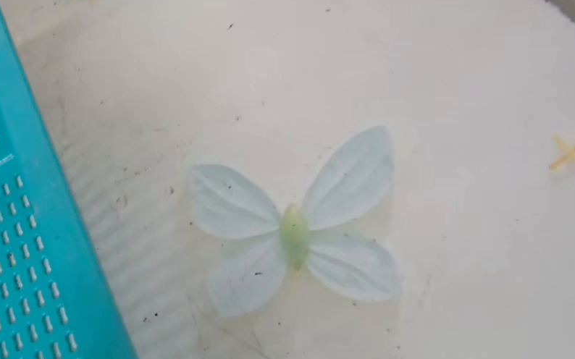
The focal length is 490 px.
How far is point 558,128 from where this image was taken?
0.26 m

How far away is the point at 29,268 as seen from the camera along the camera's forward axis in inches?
9.32

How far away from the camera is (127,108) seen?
0.29 meters

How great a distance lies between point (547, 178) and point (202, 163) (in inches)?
6.21

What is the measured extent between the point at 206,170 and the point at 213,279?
5.9 centimetres

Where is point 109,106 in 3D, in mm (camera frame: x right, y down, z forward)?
(-110, -42, 290)

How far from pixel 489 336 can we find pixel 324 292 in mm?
66

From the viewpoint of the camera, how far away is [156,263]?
0.24 metres

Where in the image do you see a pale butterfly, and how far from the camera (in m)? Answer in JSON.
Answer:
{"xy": [294, 231], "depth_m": 0.243}

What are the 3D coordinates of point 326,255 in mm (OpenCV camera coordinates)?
(16, 35, 237)

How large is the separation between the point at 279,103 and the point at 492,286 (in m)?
0.13

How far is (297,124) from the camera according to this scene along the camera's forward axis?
274mm

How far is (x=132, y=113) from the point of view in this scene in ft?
0.94

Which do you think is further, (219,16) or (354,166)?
(219,16)

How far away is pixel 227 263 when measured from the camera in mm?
236

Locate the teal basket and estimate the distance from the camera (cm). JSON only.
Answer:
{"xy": [73, 246], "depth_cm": 13.5}

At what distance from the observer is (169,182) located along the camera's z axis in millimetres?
261

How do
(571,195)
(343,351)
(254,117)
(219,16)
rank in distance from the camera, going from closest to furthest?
(343,351)
(571,195)
(254,117)
(219,16)

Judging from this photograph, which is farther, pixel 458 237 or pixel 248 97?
pixel 248 97
